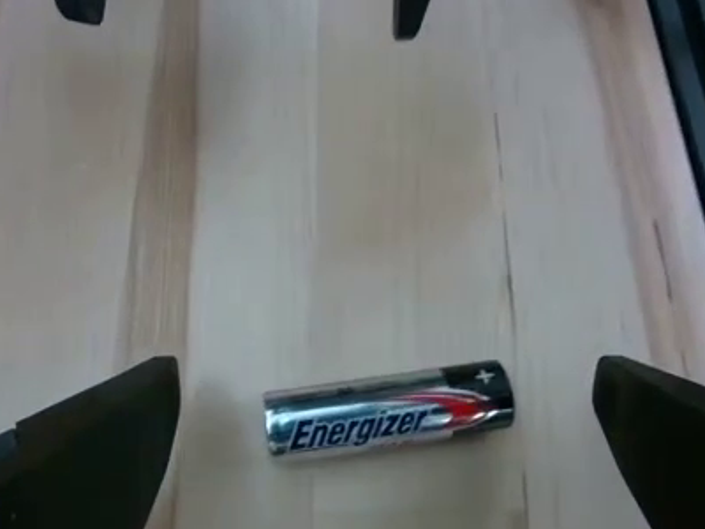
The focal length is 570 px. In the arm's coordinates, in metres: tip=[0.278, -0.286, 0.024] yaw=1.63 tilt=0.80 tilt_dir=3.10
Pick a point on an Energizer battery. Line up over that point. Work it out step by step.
Energizer battery: pixel (390, 427)
Going straight down, the gripper lands at: (379, 394)
Error right in the image ≈ 0.003 m
Error up in the image ≈ -0.006 m
Image right, in the arm's axes = (cos(yaw), sin(yaw)) = (cos(1.63), sin(1.63)) = (-0.059, 0.998)
Image up, in the arm's axes = (-sin(yaw), cos(yaw)) = (-0.998, -0.059)
Move = error right × image right + error up × image up = 0.003 × (-0.059, 0.998) + (-0.006) × (-0.998, -0.059) = (0.006, 0.003) m
Target = tip + move = (0.278, -0.286) + (0.006, 0.003) = (0.284, -0.283) m
Length of the move = √(0.006² + 0.003²) = 0.007 m
Already lined up (within 0.02 m)? 0.007 < 0.02, so yes
